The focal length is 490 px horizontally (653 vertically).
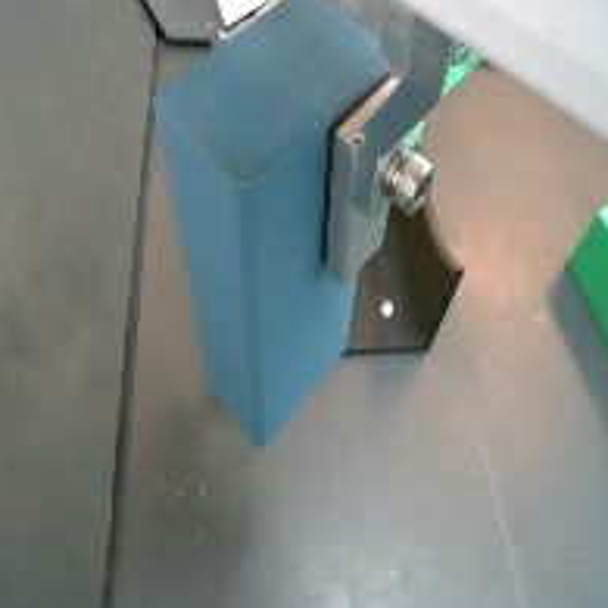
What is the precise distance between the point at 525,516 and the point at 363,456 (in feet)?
0.359

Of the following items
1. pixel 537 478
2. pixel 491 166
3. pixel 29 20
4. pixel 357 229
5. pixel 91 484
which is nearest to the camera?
pixel 357 229

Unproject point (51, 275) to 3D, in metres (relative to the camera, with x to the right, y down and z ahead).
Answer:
(-0.163, -0.014, 0.306)

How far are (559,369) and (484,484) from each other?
10.4cm

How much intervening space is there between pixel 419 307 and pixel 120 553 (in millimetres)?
244

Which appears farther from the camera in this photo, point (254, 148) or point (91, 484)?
point (91, 484)

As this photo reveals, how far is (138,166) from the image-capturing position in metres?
0.412

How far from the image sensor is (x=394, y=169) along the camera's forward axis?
0.112m

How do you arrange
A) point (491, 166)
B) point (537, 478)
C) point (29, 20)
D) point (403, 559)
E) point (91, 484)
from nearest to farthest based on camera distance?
point (91, 484) < point (403, 559) < point (537, 478) < point (29, 20) < point (491, 166)

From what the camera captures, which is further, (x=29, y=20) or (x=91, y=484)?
(x=29, y=20)

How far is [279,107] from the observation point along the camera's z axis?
10.9cm

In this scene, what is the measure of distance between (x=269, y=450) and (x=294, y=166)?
0.239 metres

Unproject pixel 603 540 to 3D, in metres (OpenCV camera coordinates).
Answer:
(0.195, 0.116, 0.325)

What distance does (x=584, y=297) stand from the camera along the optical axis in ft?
1.367

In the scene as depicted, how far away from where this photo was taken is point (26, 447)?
10.17 inches

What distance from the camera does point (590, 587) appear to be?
12.26 inches

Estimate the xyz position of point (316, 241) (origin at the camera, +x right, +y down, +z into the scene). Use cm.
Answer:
(0.3, -1.3, 13.4)

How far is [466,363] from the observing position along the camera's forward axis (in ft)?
1.229

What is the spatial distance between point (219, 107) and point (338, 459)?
251 millimetres

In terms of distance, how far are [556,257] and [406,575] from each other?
0.848 feet

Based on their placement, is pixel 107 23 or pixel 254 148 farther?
pixel 107 23

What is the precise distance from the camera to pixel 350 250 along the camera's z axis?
13.0 centimetres

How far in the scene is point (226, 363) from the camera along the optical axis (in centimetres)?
15.8
